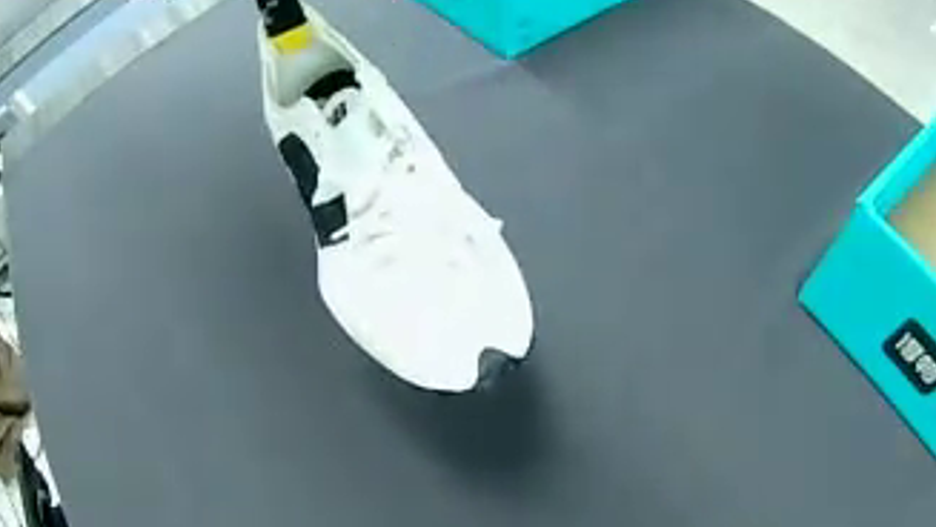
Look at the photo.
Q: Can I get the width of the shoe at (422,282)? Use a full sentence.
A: To fit around the shoe at (422,282), the fingers should spread 9.7 cm.
